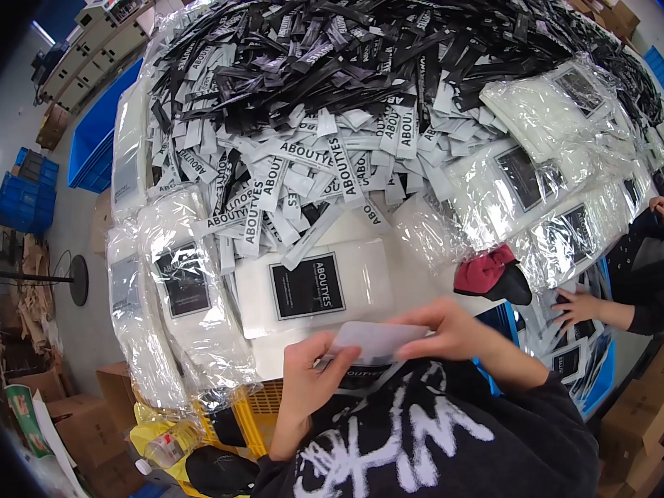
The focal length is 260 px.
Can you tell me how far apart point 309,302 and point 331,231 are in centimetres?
11.2

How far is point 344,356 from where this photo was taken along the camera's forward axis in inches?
9.41

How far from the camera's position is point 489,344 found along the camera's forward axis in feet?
0.759

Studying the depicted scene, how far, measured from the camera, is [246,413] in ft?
1.430

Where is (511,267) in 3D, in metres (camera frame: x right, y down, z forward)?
(0.277, 0.029, 0.324)

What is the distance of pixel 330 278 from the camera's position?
0.370 m

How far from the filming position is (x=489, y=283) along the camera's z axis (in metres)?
0.315

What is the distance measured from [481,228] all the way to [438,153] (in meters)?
0.114

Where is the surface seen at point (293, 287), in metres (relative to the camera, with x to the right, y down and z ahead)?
(-0.057, 0.057, 0.377)

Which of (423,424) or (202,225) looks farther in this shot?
(202,225)

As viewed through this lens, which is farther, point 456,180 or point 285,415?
point 456,180

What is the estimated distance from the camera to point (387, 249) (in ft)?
1.212

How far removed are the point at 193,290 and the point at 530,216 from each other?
49.2cm

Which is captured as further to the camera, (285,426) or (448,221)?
(448,221)

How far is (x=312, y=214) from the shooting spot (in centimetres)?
38.2

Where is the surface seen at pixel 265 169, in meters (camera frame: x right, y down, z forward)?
(-0.089, -0.106, 0.321)

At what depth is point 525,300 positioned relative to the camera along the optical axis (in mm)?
300

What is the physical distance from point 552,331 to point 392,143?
571 mm

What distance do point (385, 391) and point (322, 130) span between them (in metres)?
0.339

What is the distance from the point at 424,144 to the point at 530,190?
6.39 inches

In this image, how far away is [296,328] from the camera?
0.366m
